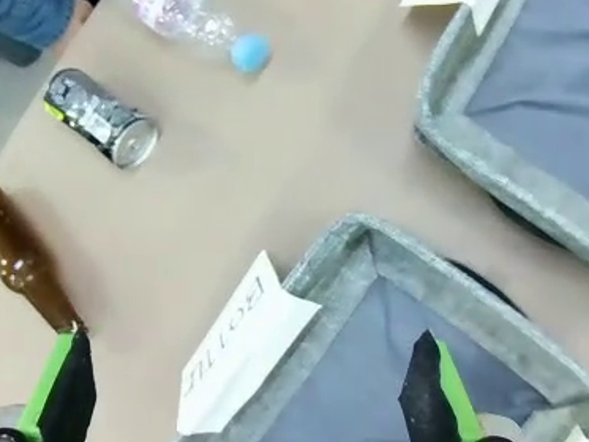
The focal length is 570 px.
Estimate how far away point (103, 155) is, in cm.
54.6
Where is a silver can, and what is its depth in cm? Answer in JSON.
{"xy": [78, 101], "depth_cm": 50.8}
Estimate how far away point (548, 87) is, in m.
0.36
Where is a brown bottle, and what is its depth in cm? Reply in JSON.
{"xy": [11, 247], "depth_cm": 53.3}
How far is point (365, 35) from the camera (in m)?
0.46
